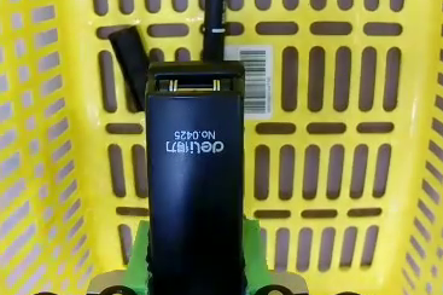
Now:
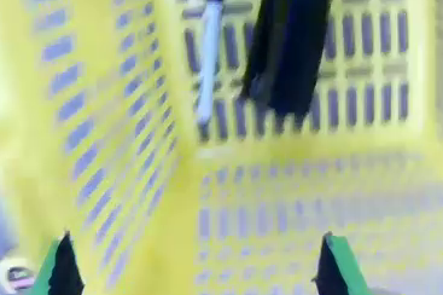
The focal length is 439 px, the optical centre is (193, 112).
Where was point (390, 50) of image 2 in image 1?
[362, 190]
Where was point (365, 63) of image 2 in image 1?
[327, 203]
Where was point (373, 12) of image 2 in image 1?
[346, 146]
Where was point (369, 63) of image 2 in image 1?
[333, 203]
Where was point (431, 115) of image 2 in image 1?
[400, 267]
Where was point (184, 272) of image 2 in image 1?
out of view
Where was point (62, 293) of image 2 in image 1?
on the gripper
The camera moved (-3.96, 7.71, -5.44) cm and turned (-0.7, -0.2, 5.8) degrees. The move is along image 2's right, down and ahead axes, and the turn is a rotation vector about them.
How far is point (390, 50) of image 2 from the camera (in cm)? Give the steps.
In image 1: (362, 190)
Lens distortion: too large to triangulate
Depth ~ 29.2 cm
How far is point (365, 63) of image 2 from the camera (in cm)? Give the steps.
In image 1: (327, 203)
Lens distortion: too large to triangulate
Depth ~ 29.7 cm
